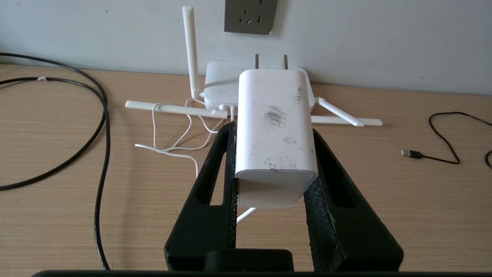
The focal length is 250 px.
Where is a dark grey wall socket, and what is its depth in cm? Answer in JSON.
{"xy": [250, 16], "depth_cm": 43.1}
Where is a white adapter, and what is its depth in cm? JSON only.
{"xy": [275, 126], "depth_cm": 8.3}
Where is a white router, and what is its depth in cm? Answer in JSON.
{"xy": [221, 87], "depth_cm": 46.4}
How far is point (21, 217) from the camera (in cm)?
33.3
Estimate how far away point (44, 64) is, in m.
0.498
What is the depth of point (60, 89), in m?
0.476
